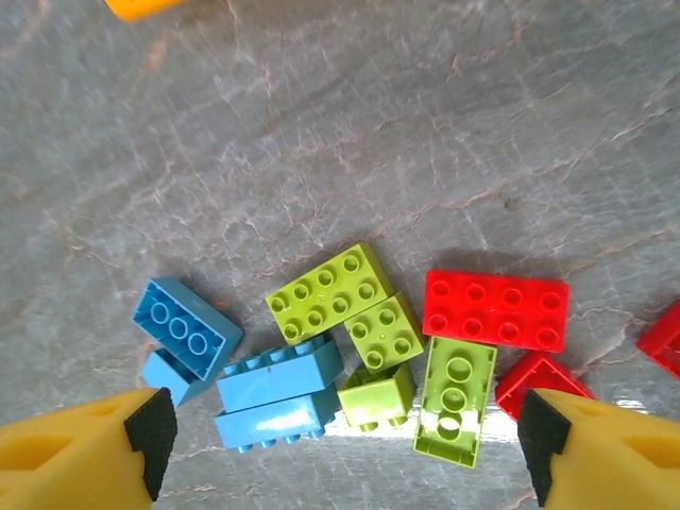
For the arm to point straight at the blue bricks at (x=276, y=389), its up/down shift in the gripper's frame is 90 mm down.
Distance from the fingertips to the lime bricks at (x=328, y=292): 128 mm.
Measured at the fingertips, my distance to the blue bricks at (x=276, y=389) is 137 mm.
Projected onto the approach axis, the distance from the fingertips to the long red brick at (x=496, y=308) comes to 93 mm.
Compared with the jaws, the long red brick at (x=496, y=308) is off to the right.
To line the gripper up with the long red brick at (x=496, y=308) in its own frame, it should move 71 mm right and 36 mm down.
